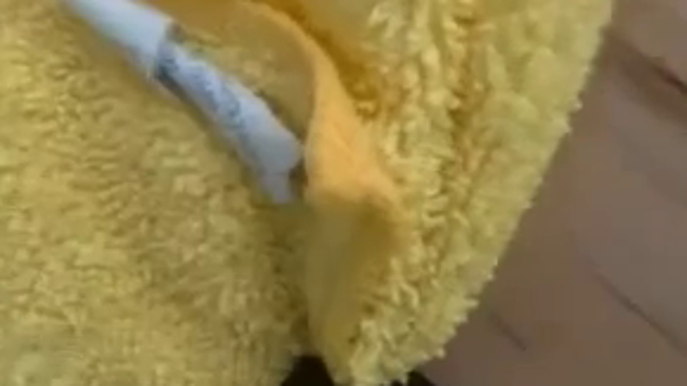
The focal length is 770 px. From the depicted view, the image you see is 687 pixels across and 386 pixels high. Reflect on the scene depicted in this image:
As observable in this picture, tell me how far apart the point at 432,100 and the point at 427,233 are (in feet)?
0.055

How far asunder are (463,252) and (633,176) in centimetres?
2.2

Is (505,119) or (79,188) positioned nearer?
(505,119)

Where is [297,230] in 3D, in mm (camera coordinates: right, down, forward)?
(-7, 6, 110)

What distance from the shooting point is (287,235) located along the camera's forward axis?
112mm

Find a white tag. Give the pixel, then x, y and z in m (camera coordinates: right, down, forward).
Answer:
(188, 79), at (-0.022, -0.016, 0.110)

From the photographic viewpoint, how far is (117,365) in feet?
0.388

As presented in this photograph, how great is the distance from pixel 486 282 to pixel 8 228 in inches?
3.00

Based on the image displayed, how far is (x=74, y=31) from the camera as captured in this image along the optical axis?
0.118 meters

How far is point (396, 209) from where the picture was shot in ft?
0.320

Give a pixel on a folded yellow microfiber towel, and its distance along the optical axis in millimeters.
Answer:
[81,256], 119 millimeters

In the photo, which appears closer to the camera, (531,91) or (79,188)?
(531,91)

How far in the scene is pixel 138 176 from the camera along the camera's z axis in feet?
0.380

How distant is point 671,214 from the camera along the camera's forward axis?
0.094 meters

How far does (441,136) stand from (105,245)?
0.181ft

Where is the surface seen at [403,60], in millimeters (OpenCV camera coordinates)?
(7, -16, 97)

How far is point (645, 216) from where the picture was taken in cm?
9.5

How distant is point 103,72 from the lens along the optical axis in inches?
4.61
